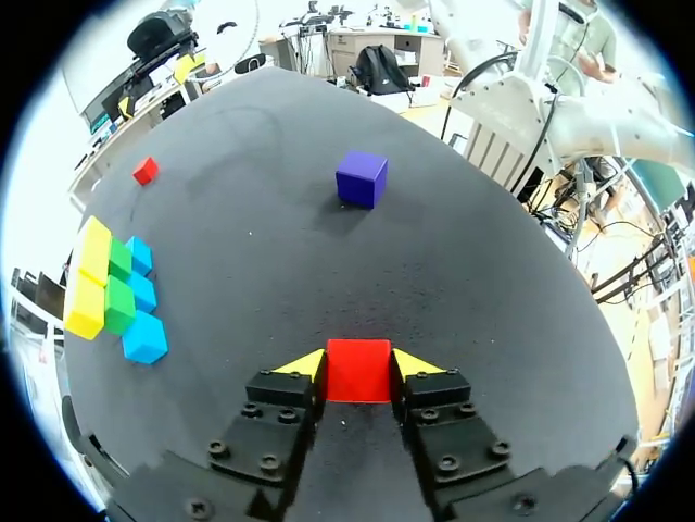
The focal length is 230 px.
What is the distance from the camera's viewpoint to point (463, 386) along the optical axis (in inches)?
2.54

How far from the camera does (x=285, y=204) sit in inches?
7.14

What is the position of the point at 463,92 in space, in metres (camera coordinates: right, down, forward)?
(0.229, -0.377, 0.353)

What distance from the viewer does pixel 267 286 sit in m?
0.149

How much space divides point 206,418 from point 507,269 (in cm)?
24.7

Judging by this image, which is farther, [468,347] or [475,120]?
[475,120]

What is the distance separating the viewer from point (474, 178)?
19.2 centimetres

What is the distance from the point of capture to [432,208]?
0.175 m

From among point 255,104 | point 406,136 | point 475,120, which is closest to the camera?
point 406,136

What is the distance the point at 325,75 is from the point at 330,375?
299.3 centimetres

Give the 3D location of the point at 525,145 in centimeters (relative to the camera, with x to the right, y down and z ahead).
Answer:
(32.9, -23.8, 31.3)

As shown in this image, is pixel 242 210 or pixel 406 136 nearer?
pixel 242 210

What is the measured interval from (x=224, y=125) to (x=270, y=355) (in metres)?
0.356

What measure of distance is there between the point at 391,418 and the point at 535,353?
11.1cm

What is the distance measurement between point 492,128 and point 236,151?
479mm

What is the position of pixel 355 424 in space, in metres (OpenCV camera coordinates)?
(-0.001, 0.092, 0.110)

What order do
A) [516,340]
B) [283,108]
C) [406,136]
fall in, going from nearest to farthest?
[516,340]
[406,136]
[283,108]

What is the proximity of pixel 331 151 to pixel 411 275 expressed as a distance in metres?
0.152

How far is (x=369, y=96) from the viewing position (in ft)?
4.513

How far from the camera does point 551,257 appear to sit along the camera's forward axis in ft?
0.497

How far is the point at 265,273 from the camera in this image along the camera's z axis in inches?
6.05

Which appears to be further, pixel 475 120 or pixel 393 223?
pixel 475 120

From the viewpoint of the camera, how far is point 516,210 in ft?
0.572
